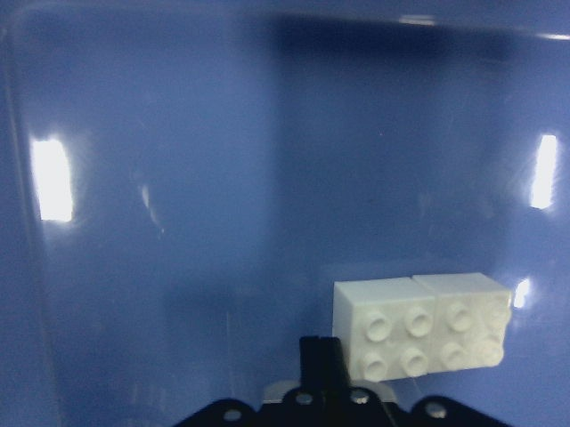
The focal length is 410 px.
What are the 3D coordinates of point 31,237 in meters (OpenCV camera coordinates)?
(-0.082, 0.007, 0.132)

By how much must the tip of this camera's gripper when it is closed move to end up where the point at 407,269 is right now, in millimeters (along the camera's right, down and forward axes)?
(36, -36, 7)

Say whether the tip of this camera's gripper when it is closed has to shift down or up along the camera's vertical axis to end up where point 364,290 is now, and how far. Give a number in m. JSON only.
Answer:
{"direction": "up", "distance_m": 0.030}

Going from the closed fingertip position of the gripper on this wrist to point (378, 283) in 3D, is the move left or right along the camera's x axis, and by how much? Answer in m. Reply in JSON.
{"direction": "right", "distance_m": 0.023}

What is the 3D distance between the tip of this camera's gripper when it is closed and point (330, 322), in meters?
0.016

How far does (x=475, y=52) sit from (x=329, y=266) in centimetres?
9.6

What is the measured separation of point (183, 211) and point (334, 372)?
0.239ft

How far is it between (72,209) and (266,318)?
0.078 meters

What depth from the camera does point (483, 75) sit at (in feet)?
0.507

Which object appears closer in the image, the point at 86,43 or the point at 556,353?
the point at 86,43

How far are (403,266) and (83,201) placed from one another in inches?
4.73

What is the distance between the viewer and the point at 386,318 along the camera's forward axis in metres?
0.143

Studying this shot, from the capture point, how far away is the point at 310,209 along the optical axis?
0.152 meters

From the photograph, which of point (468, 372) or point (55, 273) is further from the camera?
point (468, 372)

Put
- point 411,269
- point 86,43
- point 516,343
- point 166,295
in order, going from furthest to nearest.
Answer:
point 516,343, point 411,269, point 166,295, point 86,43

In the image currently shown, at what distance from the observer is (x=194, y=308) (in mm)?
151

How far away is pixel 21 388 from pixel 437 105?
18.0 centimetres

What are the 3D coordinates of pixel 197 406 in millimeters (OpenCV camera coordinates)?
(-35, 74, 161)

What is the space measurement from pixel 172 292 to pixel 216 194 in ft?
0.127

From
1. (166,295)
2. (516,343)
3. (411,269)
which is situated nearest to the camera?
(166,295)

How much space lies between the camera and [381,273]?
165 millimetres

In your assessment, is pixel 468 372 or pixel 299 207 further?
pixel 468 372

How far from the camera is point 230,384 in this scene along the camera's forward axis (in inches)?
6.36

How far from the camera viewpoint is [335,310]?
161 mm

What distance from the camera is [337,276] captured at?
0.528ft

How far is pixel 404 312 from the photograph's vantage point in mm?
146

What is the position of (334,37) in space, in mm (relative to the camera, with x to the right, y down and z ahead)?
(16, -60, 139)
